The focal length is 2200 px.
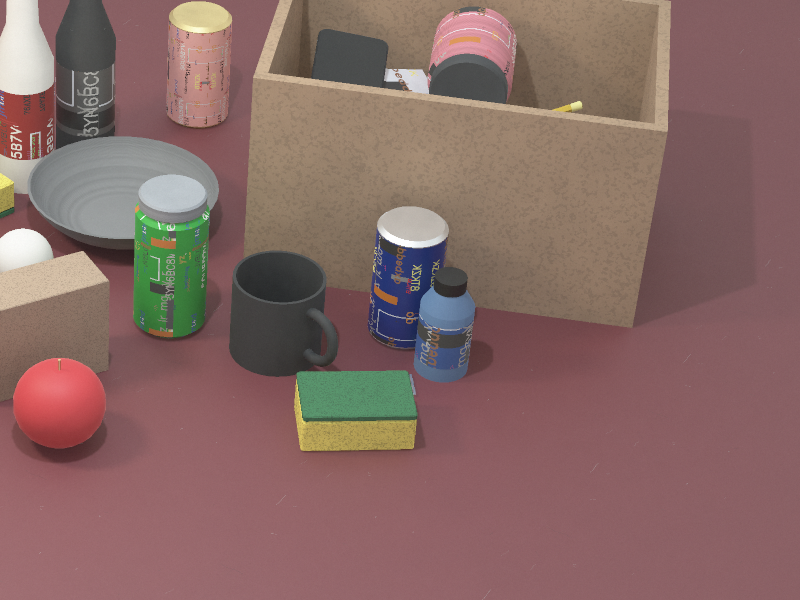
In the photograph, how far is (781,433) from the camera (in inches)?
78.95

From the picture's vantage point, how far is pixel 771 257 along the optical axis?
7.357 feet

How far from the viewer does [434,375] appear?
6.630 feet

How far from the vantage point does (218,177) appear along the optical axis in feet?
7.469

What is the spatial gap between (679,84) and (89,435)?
0.938m

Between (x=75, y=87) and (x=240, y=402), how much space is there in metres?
0.427

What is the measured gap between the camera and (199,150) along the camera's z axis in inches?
91.20

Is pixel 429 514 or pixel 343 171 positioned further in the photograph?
pixel 343 171

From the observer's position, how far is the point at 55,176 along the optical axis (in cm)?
220.6

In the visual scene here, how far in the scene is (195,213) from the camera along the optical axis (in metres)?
1.971

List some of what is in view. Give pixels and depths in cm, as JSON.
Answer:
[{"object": "bottle", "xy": [445, 327], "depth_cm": 198.8}, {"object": "sponge", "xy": [355, 410], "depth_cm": 191.5}]

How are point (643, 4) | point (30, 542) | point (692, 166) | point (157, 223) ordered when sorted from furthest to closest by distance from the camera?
point (692, 166), point (643, 4), point (157, 223), point (30, 542)

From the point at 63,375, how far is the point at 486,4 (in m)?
0.626

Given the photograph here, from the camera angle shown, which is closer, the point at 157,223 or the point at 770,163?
the point at 157,223

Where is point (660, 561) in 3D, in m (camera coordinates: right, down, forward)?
(0.218, 0.219, 1.848)

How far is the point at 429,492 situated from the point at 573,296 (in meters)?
0.305

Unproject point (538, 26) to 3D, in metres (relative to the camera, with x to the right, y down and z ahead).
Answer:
(0.140, -0.276, 2.225)

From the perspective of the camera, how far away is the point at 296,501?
1871 mm
